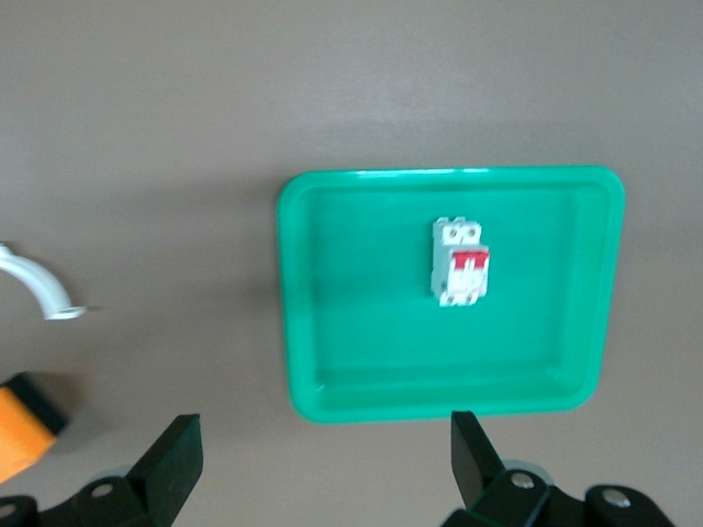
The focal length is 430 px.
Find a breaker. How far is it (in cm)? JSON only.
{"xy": [458, 261], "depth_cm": 37.5}
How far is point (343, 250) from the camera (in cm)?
43.6
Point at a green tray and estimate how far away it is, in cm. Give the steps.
Position in the image: (328, 362)
Edges: (282, 298), (612, 289)
Apparent size = √((612 - 282)² + (298 - 289)²) = 330 px
Physical size ≈ 33.9 cm
Distance = focal length × physical size / apparent size = 430 × 33.9 / 330 = 44.2 cm
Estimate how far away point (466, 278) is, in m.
0.38
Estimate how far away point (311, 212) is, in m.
0.42
